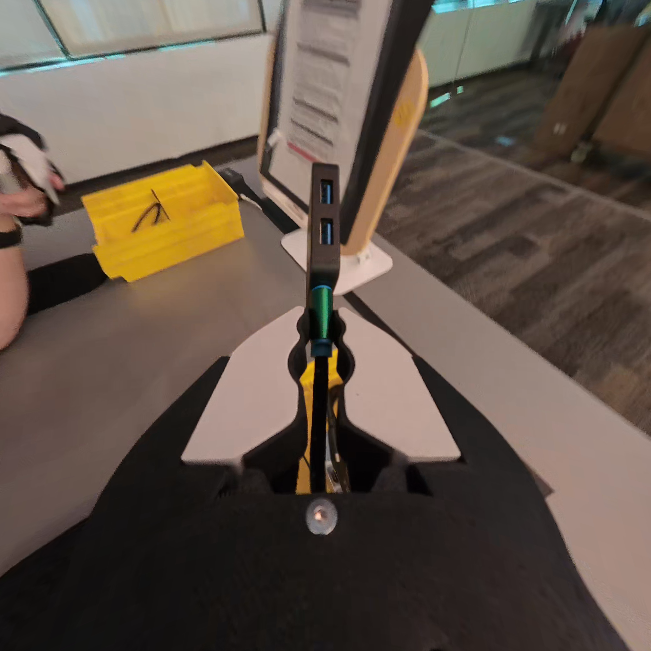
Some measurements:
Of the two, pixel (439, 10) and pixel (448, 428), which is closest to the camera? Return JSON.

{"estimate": "pixel (448, 428)"}

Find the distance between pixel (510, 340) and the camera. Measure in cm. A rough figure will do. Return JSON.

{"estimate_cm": 45}

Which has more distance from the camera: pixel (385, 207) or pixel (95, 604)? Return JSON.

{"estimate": "pixel (385, 207)"}

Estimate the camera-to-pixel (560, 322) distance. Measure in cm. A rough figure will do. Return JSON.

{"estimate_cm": 132}

